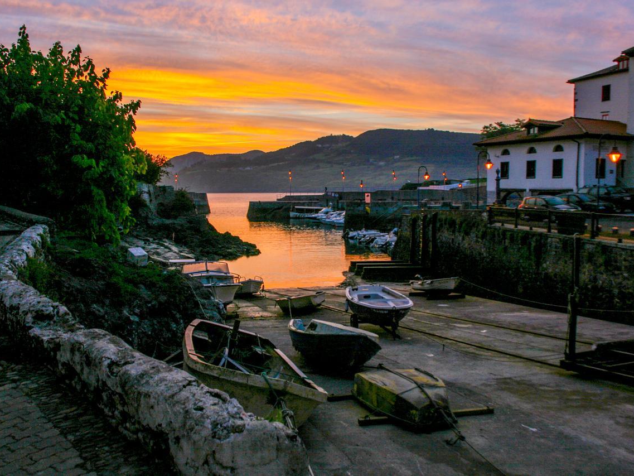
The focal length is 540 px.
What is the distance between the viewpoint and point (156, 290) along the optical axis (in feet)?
42.4

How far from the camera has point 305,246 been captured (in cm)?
6692

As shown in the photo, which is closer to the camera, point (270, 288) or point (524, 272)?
point (524, 272)

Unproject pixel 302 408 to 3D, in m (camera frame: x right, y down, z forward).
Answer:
(-0.24, 2.77, 8.70)

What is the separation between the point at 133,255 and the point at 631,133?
44.0 meters

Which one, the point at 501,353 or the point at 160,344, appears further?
the point at 501,353

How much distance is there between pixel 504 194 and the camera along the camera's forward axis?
51.3m

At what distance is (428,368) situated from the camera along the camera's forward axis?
14.6 m

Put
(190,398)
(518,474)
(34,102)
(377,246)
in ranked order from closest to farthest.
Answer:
1. (190,398)
2. (518,474)
3. (34,102)
4. (377,246)

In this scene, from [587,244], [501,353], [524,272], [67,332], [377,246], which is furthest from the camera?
[377,246]

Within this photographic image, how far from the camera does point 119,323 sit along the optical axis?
11225 mm

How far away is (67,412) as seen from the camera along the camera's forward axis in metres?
5.33

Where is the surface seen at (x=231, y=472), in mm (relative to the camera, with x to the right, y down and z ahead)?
(-616, 1677, 3827)

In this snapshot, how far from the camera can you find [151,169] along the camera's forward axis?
68.1 m

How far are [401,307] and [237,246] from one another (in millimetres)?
44791

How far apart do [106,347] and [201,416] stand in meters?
1.96

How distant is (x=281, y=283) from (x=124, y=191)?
73.0ft

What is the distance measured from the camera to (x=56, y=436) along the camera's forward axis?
4.84m

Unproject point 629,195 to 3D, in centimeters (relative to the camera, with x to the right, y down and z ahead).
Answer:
(2051, -281, 3564)

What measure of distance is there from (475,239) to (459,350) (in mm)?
17710

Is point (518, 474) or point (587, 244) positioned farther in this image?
point (587, 244)

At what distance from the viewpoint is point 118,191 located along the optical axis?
20590 mm

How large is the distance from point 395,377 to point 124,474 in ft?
26.0
